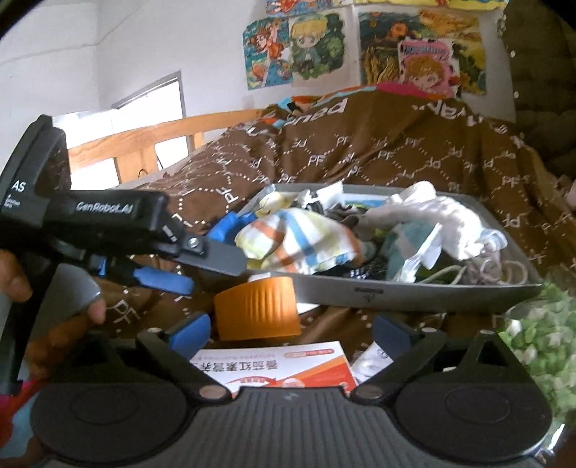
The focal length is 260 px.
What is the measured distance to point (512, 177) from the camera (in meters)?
0.329

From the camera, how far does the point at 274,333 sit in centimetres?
16.8

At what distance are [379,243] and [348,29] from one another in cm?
106.2

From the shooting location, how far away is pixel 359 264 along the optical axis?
25.3cm

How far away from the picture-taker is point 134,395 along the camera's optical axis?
0.048m

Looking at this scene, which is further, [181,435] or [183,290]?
[183,290]

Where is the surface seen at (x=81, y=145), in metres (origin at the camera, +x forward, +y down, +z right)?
(0.395, -0.217, -0.435)

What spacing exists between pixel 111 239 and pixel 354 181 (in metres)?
0.434

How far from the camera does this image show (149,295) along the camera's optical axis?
9.65 inches

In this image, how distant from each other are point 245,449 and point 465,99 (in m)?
1.166

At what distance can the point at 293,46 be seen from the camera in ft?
3.090

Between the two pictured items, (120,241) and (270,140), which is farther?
(270,140)

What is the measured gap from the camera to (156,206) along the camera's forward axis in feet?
0.349

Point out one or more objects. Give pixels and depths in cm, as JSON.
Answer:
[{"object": "tray", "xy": [414, 291], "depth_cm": 20.3}, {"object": "cup", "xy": [257, 309], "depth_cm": 17.7}, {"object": "orange-and-white carton", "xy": [280, 367], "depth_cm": 14.9}]

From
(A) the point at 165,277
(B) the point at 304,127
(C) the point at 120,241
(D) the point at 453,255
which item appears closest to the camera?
(C) the point at 120,241

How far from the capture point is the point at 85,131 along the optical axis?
1382 millimetres

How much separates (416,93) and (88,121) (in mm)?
2101

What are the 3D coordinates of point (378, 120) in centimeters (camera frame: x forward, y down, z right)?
(53.9, -29.8, 20.1)
